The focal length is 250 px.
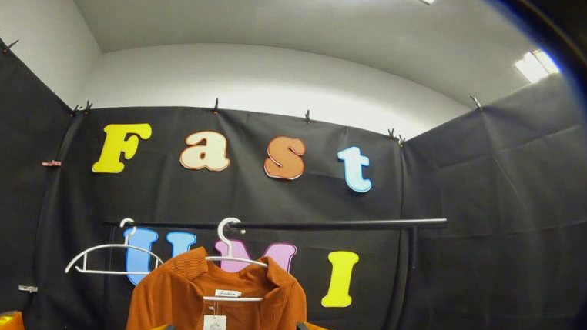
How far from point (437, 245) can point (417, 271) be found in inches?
7.01

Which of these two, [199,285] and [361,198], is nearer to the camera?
[199,285]

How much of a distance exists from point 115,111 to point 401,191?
1636 mm

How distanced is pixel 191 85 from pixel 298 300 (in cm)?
167.3

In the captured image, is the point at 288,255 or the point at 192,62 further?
the point at 192,62

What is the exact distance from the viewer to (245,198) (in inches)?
40.65

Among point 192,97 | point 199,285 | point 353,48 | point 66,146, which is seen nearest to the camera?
point 199,285

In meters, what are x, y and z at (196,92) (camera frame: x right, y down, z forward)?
(-0.628, -0.601, 1.568)

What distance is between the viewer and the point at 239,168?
1097mm

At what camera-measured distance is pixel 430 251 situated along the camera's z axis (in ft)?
3.336

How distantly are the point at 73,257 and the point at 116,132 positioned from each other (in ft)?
2.395

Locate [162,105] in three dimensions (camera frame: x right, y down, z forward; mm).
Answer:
(-736, -442, 1280)

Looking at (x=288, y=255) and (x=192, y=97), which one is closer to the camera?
(x=288, y=255)

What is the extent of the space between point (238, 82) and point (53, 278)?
1812 millimetres

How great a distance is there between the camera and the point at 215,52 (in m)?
1.873

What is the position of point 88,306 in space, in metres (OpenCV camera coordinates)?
(-0.898, 0.688, 0.637)

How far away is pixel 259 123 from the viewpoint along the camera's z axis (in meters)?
1.254

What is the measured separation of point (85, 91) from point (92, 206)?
4.123ft

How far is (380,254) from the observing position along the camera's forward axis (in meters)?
1.093

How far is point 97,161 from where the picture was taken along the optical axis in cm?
89.9

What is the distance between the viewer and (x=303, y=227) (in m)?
0.432

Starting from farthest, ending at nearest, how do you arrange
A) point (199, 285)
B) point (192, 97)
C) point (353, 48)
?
1. point (353, 48)
2. point (192, 97)
3. point (199, 285)

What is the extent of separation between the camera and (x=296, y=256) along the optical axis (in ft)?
3.178
